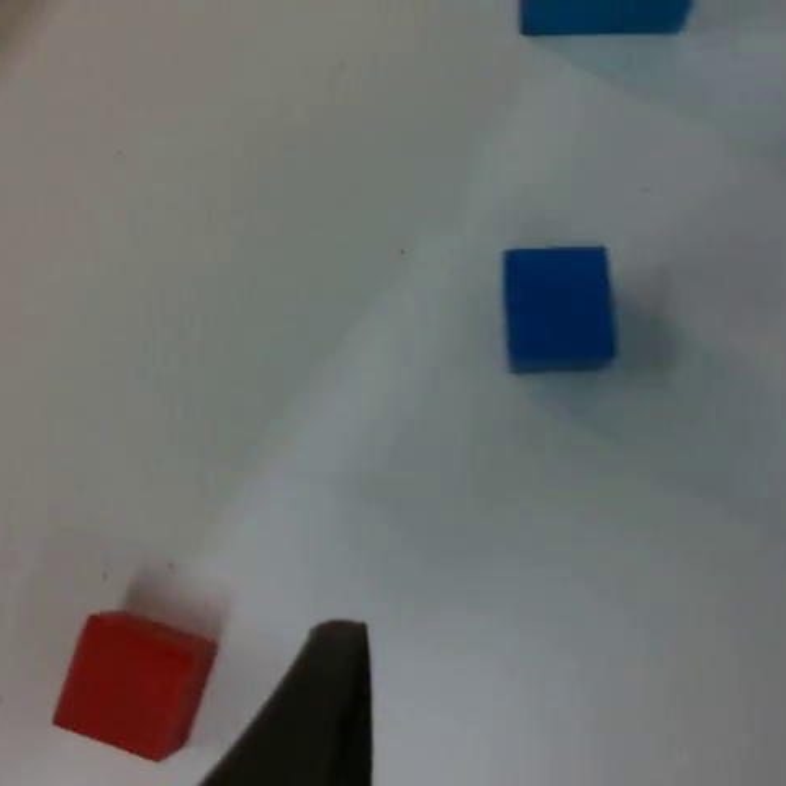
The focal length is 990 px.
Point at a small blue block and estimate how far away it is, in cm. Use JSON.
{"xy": [557, 308], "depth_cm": 27.0}
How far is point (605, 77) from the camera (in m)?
0.309
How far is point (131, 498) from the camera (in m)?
0.291
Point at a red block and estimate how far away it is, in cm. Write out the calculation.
Location: (133, 683)
Edge pixels: (70, 662), (199, 705)
Size in the image = sqrt((199 - 70)^2 + (705 - 662)^2) = 136 px
Real size: about 3.7 cm
Depth = focal length * real size / size in the image = 990 * 3.7 / 136 = 26.9 cm
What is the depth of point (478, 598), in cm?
28.5
